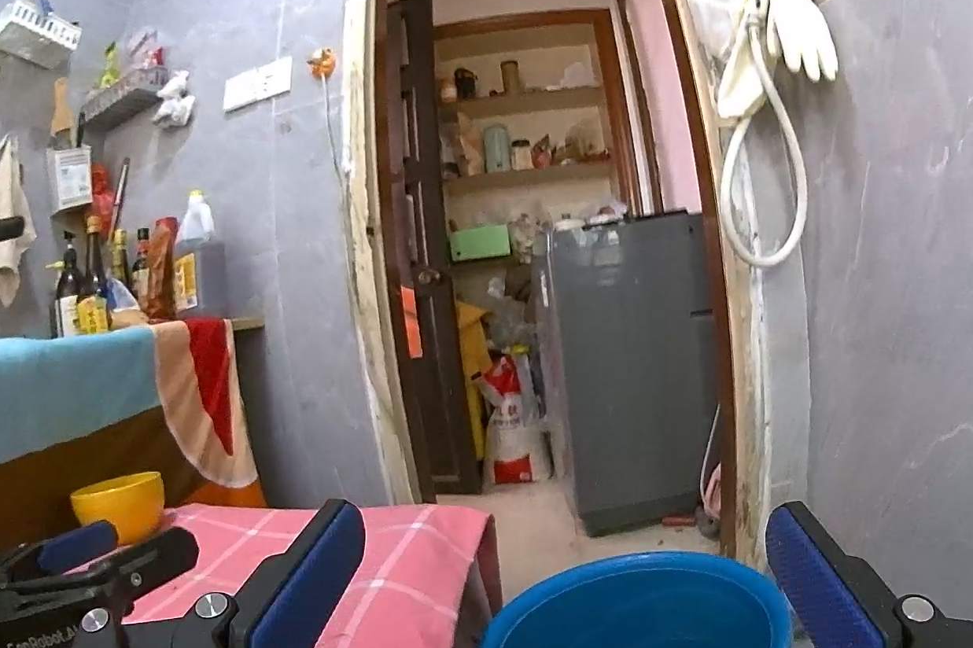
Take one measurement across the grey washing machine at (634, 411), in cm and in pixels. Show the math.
Real span ≈ 83.7 cm
Edges: (614, 222), (646, 523)
Span in the image = √((646 − 614)² + (523 − 222)²) = 303 px
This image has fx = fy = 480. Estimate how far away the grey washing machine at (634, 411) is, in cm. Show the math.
Depth = focal length × real span ÷ span in the image = 480 × 83.7 ÷ 303 = 132.6 cm
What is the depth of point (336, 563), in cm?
9.2
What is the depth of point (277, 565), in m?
0.08
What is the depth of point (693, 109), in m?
0.90
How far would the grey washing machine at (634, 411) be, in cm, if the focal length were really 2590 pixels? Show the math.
Depth = focal length × real span ÷ span in the image = 2590 × 83.7 ÷ 303 = 715.5 cm
